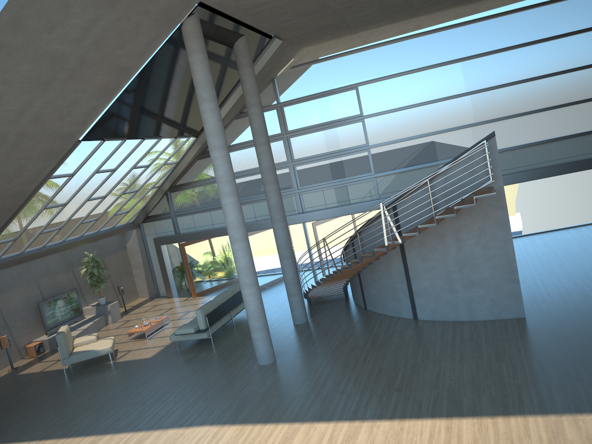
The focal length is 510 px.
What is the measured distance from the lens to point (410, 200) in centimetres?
1052

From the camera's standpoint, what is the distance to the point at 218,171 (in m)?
9.93

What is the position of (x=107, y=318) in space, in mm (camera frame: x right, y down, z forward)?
(-6167, 3145, 16751)

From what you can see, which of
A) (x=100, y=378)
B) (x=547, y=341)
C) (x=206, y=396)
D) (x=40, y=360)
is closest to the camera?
(x=547, y=341)

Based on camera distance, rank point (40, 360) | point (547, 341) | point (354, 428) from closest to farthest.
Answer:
point (354, 428) < point (547, 341) < point (40, 360)

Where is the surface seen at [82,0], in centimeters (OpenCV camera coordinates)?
(-309, -320, 742)

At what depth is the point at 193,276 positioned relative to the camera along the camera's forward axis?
59.0ft

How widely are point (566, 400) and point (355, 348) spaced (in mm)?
4161

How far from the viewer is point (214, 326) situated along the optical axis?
41.6 ft

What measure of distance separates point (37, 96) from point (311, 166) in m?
8.79

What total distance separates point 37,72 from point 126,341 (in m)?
8.42

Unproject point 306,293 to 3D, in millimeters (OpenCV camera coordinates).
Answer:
(266, 1775, 12749)

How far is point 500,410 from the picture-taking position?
272 inches

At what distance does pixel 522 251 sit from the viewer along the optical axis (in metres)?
14.8

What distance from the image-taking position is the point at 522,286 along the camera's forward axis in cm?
1177

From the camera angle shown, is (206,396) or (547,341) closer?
(547,341)

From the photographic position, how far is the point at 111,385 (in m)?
11.1

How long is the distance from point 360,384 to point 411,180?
8.11m

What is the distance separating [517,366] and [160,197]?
1320 cm

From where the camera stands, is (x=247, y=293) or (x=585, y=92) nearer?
(x=247, y=293)

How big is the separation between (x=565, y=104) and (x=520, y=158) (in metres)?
1.85

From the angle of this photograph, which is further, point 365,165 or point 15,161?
point 365,165

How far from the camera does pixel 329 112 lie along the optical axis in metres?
15.5
